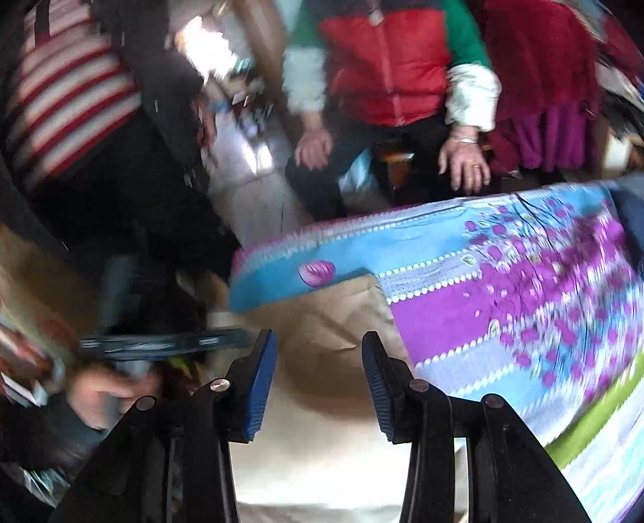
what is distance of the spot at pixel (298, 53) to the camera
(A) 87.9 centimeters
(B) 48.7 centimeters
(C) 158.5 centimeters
(B)
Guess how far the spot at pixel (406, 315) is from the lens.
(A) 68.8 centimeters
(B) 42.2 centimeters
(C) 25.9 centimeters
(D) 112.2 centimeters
(C)
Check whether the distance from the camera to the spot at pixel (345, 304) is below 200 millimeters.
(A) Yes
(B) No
(B)
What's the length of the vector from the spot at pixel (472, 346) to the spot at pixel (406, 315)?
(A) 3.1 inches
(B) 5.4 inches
(A)
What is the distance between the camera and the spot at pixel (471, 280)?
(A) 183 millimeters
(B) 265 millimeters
(B)
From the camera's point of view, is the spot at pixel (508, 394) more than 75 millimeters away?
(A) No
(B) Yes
(B)
